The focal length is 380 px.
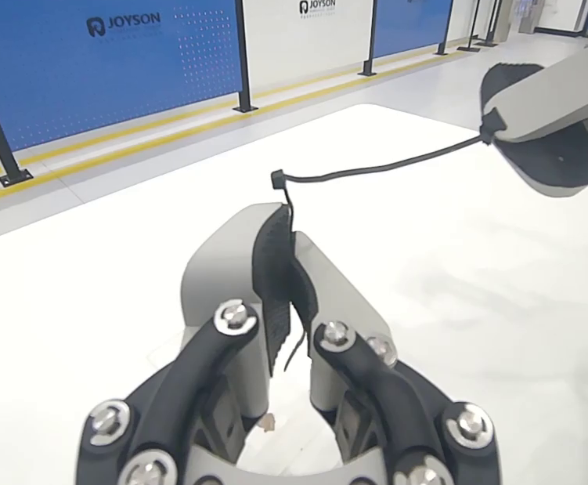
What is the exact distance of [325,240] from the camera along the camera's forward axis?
1.272ft

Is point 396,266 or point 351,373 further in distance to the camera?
point 396,266

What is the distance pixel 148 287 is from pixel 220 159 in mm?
269

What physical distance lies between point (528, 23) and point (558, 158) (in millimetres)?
5336

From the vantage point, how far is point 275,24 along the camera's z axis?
7.724 feet

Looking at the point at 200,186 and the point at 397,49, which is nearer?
the point at 200,186

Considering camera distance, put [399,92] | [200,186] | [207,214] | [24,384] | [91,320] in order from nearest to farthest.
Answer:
[24,384] → [91,320] → [207,214] → [200,186] → [399,92]

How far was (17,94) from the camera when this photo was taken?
1.527 m

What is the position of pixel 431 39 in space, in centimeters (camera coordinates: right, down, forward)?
(131.3, -193.5, 351.2)

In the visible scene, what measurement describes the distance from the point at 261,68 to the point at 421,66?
1696 millimetres

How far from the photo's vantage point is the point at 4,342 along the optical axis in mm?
281

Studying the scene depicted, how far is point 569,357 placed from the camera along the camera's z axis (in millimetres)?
271

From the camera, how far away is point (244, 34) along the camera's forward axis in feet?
7.251

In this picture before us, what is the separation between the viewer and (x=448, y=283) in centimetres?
33.6

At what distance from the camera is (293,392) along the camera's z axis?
249 mm

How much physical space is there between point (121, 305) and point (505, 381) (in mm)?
298

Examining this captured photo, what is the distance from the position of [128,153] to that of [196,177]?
62.82 inches

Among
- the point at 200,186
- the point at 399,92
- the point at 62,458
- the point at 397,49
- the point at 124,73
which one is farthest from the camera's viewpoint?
the point at 397,49

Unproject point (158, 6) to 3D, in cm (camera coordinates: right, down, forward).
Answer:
(-68.3, -119.0, 179.8)

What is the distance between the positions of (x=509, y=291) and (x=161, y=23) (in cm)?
210.1

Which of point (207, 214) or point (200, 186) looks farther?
point (200, 186)

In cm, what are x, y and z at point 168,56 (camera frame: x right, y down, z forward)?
(-67.0, -100.1, 193.6)

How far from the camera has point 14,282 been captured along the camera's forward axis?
338 millimetres
